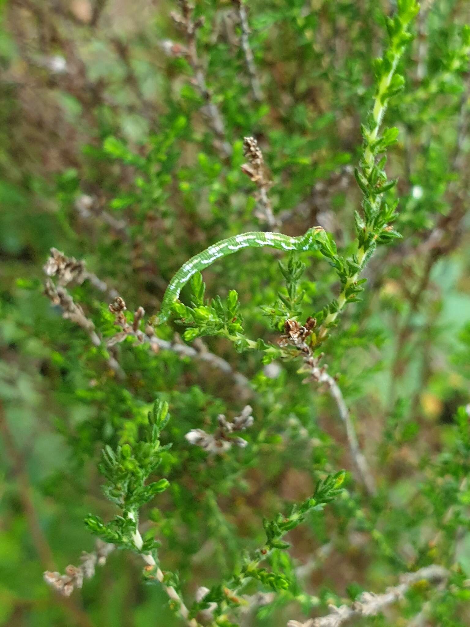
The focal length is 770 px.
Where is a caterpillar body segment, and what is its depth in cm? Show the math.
Pixel: (229, 250)
Opposite edges: (165, 290), (319, 226)
Size in pixels = √((319 - 165)² + (290 - 226)²) = 167 px
Real size ≈ 1.9 cm
Depth = focal length · real size / size in pixels = 770 · 1.9 / 167 = 8.8 cm
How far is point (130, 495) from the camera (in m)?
0.086
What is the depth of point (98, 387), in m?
0.111
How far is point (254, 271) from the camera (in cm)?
11.8
